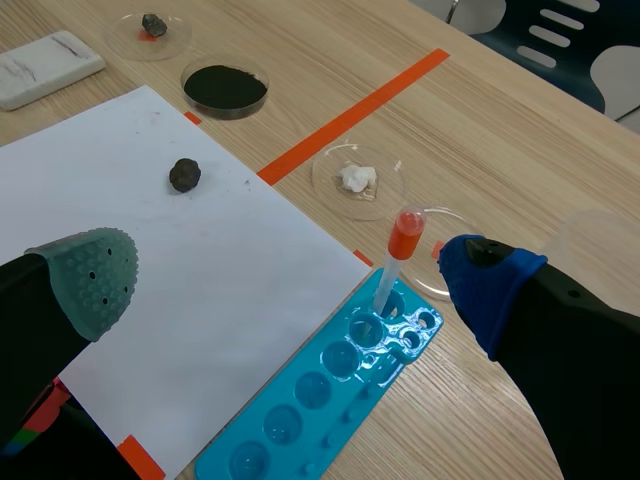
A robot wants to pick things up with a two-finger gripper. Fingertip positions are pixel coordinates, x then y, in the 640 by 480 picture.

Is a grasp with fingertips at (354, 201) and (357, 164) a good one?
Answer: Yes

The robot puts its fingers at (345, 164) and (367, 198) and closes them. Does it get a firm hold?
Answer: Yes

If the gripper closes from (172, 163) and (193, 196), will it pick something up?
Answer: Yes

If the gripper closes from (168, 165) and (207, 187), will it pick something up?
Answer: Yes

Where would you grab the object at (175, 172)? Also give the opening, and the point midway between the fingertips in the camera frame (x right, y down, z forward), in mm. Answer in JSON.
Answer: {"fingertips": [[168, 165], [201, 193]], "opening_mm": 43, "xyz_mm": [-121, -51, 335]}

